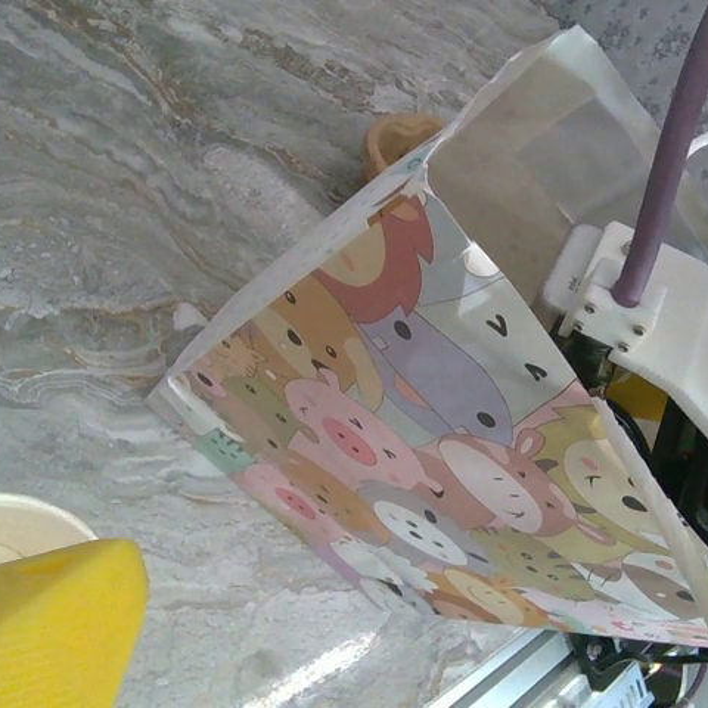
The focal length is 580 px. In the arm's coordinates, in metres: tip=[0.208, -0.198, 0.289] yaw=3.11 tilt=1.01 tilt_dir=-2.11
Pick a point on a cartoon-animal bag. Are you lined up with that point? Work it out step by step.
Cartoon-animal bag: pixel (432, 443)
Spot straight below the gripper: (108, 581)
Offset right in the picture ≈ 0.063 m
Offset up in the picture ≈ 0.046 m
Picture right, in the arm's axes = (cos(yaw), sin(yaw)) = (cos(3.11), sin(3.11)) = (-1.000, 0.032)
Picture up, in the arm's axes = (-sin(yaw), cos(yaw)) = (-0.032, -1.000)
Move = offset right × picture right + offset up × picture up = 0.063 × (-1.000, 0.032) + 0.046 × (-0.032, -1.000) = (-0.064, -0.044) m
Target = tip + move = (0.208, -0.198) + (-0.064, -0.044) = (0.144, -0.242) m
Distance to move = √((-0.064)² + (-0.044)²) = 0.078 m
Lined up (within 0.02 m)? 0.078 ≥ 0.02, so no
